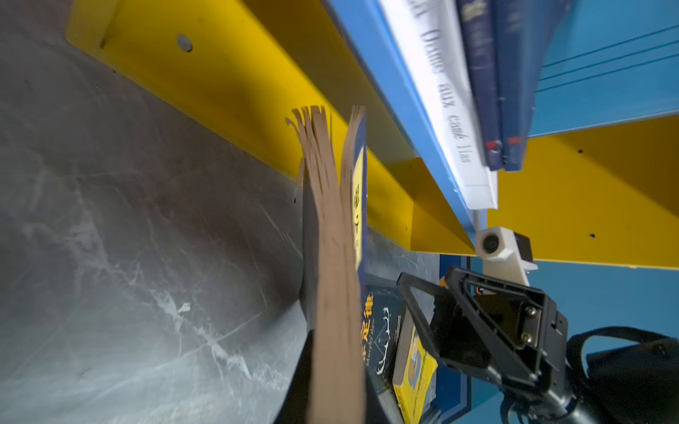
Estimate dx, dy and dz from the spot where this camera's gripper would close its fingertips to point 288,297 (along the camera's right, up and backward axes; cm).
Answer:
(-4.1, -3.1, -14.0)

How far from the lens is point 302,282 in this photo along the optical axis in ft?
0.811

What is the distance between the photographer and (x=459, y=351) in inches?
8.72

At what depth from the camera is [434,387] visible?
622mm

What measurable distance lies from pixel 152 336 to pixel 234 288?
57 mm

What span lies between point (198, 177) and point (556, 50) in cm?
69.9

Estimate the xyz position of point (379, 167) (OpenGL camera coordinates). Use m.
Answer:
(0.077, 0.062, -0.383)

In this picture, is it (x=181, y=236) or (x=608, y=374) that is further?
(x=608, y=374)

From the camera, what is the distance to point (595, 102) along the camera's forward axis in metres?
0.572

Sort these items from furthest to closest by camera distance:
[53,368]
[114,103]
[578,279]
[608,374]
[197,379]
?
[578,279] > [608,374] > [197,379] > [114,103] > [53,368]

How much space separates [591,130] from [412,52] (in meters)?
0.474

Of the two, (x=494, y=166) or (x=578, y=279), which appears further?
(x=578, y=279)

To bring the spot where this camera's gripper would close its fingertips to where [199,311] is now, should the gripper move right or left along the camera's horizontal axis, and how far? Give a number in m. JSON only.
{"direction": "left", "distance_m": 0.093}

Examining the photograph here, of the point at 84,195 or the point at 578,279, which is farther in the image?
the point at 578,279

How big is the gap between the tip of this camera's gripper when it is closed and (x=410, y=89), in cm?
11.3

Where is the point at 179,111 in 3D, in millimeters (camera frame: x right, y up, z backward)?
(-104, 62, -164)

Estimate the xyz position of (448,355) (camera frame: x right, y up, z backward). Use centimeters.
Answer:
(11.2, -13.1, -22.6)

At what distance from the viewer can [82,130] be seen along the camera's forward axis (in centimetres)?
12.7

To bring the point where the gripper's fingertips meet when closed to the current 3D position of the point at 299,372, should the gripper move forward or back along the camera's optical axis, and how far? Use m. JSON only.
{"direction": "back", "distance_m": 0.032}

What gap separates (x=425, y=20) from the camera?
0.087 metres

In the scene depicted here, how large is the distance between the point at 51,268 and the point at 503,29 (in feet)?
0.723

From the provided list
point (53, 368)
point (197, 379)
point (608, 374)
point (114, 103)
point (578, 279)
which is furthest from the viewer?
point (578, 279)

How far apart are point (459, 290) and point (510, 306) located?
2.18 inches

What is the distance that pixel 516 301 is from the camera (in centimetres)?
19.6

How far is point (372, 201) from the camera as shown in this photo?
1.184 ft

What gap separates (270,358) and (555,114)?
0.847m

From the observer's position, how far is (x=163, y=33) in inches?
5.84
